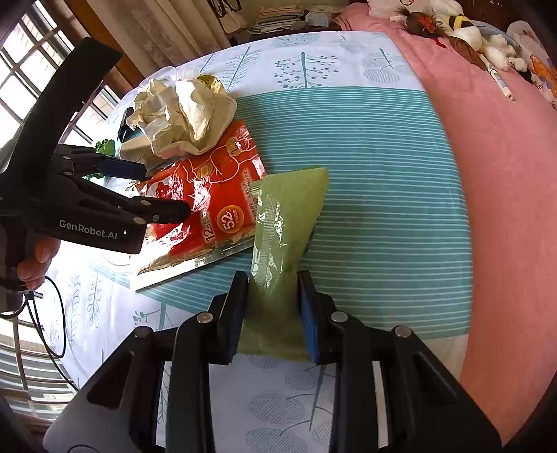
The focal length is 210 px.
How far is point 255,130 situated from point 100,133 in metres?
0.473

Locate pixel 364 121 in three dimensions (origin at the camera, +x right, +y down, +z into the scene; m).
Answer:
(0.082, -0.086, 0.165)

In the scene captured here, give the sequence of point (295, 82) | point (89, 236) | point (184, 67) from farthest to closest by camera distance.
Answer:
point (184, 67) > point (295, 82) > point (89, 236)

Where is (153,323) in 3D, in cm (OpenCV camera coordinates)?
(-10.2, 9.0, 14.7)

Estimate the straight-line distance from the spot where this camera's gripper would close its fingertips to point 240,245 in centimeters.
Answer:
3.5

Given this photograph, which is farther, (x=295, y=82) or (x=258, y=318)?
(x=295, y=82)

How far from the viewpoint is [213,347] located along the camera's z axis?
6.2 cm

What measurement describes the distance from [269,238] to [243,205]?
5.3 cm

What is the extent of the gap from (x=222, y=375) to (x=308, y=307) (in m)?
0.093

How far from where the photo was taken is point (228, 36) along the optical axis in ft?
2.401

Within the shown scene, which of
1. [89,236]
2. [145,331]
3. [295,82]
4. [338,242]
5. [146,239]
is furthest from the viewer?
[295,82]

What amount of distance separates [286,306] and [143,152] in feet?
0.662

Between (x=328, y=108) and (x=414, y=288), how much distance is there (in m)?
0.169

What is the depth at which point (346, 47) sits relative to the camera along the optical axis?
0.736ft

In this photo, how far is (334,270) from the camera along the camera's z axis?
0.127 m

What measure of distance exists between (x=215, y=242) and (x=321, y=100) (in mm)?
166

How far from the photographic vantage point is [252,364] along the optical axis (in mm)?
116

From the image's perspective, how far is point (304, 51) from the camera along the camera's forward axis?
241 millimetres

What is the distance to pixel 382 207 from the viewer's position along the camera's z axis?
0.134 m

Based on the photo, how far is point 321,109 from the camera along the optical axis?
0.183m

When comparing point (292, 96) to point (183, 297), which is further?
point (292, 96)

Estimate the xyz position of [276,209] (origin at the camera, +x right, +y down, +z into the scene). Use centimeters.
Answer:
(0.2, -0.4, 10.6)

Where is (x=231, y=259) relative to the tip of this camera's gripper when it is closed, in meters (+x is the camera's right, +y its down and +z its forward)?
(-0.030, -0.008, 0.019)

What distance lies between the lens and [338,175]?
0.496ft

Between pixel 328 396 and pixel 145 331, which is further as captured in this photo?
pixel 328 396

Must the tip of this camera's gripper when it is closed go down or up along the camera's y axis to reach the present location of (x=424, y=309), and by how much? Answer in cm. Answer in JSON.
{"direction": "down", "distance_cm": 2.1}

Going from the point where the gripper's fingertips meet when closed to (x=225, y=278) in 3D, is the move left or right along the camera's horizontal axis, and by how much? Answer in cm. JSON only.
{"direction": "left", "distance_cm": 3.5}
